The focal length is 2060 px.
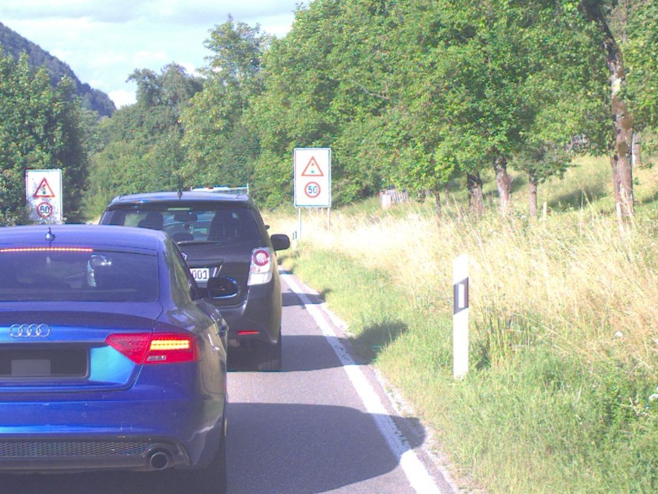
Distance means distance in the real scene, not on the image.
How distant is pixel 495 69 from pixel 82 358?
111ft

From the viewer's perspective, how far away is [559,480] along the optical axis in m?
10.5

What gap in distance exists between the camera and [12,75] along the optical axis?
258 feet

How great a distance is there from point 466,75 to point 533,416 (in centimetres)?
3090

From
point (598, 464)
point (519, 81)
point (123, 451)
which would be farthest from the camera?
point (519, 81)

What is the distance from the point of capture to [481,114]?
145 feet

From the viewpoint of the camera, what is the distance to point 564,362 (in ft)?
48.9

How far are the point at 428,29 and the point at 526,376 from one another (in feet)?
92.7

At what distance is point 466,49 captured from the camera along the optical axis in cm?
4335

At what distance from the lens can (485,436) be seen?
1288cm

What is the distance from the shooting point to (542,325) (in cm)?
1769

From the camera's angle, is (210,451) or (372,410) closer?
(210,451)

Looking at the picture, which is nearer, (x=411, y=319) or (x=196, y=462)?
(x=196, y=462)

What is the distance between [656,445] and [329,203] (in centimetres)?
6028

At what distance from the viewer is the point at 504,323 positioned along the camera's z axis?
17.4m

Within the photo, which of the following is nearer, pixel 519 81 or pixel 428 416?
pixel 428 416

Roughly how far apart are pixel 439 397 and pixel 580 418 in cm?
364

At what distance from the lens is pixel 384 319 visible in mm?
23967

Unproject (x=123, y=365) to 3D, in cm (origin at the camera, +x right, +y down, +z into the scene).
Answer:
(-95, 54, 947)

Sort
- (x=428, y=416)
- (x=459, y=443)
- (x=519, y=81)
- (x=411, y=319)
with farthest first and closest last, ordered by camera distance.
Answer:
(x=519, y=81), (x=411, y=319), (x=428, y=416), (x=459, y=443)

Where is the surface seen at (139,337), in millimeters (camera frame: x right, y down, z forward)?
(-878, 416, 9501)

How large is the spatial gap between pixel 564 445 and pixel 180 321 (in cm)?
277

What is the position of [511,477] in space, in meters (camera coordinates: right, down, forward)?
(0.98, 1.22, 10.98)
